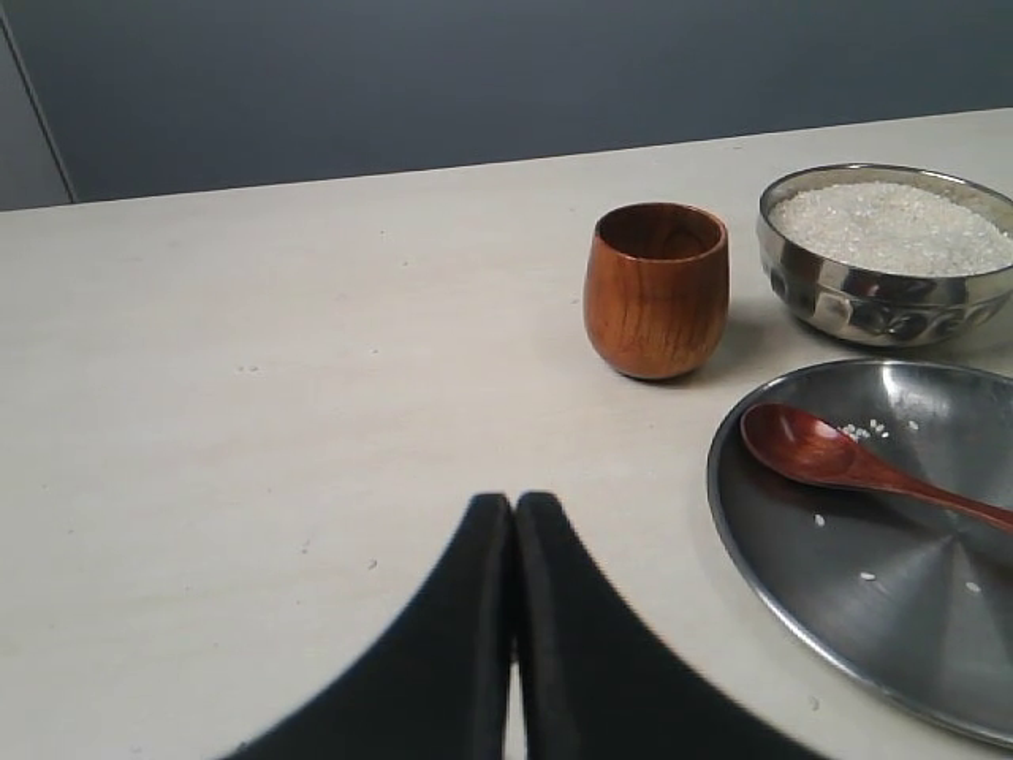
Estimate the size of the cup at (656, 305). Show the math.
Real size ≈ 9.5 cm
Endpoints: (656, 203), (656, 379)
Size in pixels = 379 − 203 = 176 px
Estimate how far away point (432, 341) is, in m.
0.456
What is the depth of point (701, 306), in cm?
38.0
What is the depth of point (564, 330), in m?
0.460
